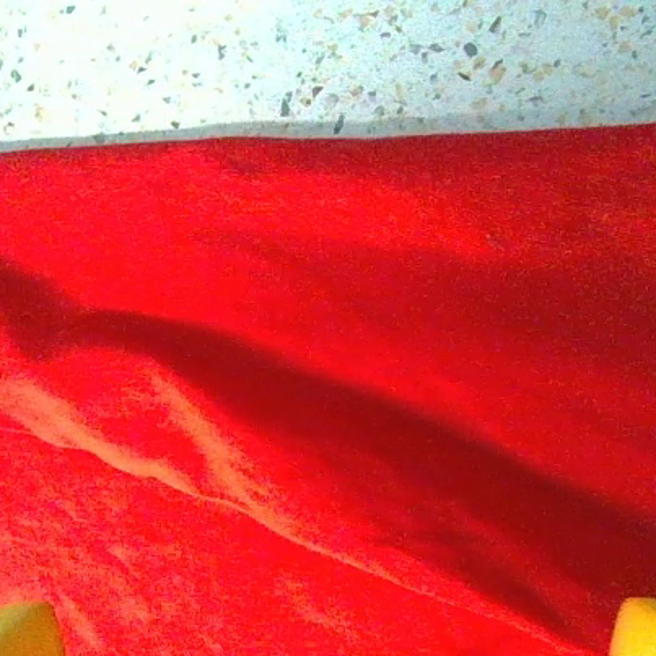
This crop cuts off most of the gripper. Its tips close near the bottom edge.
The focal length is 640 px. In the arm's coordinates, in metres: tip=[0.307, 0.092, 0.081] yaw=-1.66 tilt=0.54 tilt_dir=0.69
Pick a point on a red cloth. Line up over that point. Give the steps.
Red cloth: at (336, 430)
Where the gripper would land: (430, 531)
Error right in the picture ~ -0.024 m
Error up in the picture ~ 0.021 m
Picture right, in the arm's axes = (cos(yaw), sin(yaw)) = (cos(-1.66), sin(-1.66)) = (-0.089, -0.996)
Picture up, in the arm's axes = (-sin(yaw), cos(yaw)) = (0.996, -0.089)
Move = error right * picture right + error up * picture up = -0.024 * (-0.089, -0.996) + 0.021 * (0.996, -0.089) = (0.023, 0.022) m
Goal = tip + move = (0.307, 0.092) + (0.023, 0.022) = (0.330, 0.114) m
Length of the move = sqrt(0.023**2 + 0.022**2) = 0.032 m
Lined up before moving (within 0.02 m)? 0.032 >= 0.02, so no
